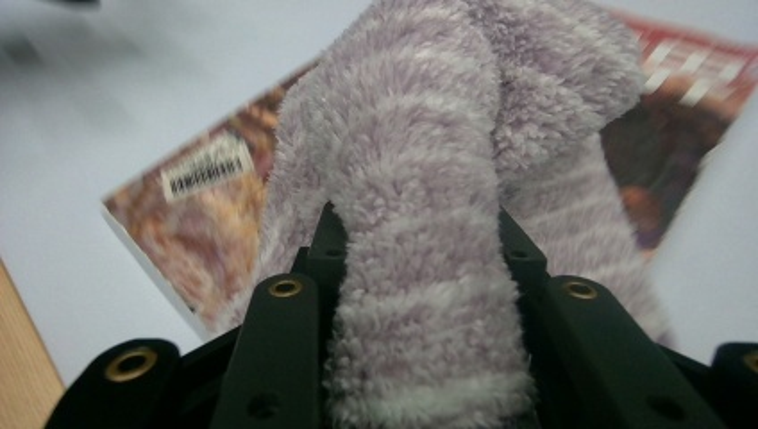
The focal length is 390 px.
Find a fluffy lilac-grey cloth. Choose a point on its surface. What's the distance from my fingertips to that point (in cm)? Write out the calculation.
Where the fingertips would meet: pixel (408, 244), depth ≈ 11.2 cm
Fluffy lilac-grey cloth: pixel (453, 102), depth ≈ 8.0 cm
Forward = object depth - fingertip depth = 8.0 - 11.2 = -3.2 cm
Right of the fingertips ≈ 0.7 cm
Down from the fingertips ≈ -3.1 cm
Total distance = sqrt(forward^2 + right^2 + down^2) = sqrt((-3.2)^2 + 0.7^2 + (-3.1)^2) = 4.5 cm
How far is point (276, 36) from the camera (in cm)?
24.4
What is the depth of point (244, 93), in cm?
21.6
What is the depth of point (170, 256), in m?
0.154
